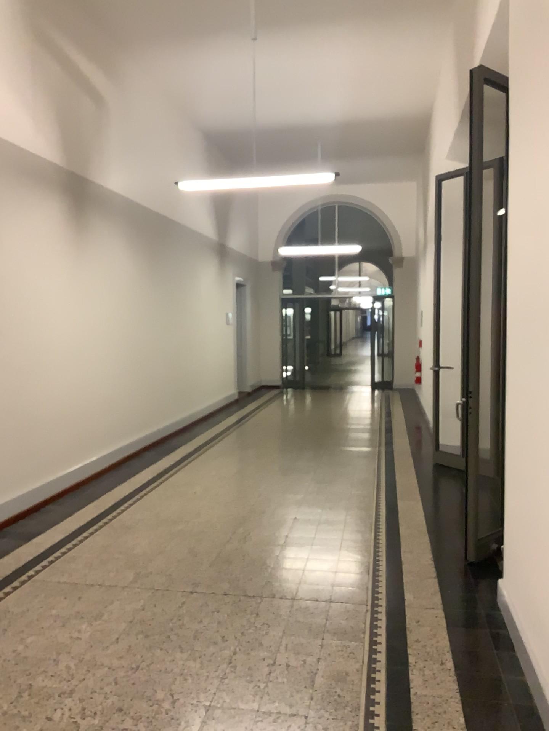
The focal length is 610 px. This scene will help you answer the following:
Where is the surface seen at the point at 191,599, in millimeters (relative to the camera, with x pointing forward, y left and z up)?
(3375, 452, -1341)

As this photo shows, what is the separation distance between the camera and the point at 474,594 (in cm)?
342

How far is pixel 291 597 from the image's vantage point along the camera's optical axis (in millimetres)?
3414

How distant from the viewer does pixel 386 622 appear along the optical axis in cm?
310

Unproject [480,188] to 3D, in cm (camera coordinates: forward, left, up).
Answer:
(375, -127, 104)

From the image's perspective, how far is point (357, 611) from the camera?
10.6 ft

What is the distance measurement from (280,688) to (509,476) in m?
1.49

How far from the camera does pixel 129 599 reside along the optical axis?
11.1 feet

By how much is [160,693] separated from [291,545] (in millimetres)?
1752

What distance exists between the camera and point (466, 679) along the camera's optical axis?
2.62m

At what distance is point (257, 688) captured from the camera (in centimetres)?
258

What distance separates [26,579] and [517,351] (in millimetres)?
3083

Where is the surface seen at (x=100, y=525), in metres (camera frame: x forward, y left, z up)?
(4.58, 1.30, -1.26)

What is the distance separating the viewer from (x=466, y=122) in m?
3.87

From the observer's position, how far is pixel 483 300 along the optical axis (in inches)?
148

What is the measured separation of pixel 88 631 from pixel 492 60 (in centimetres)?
404
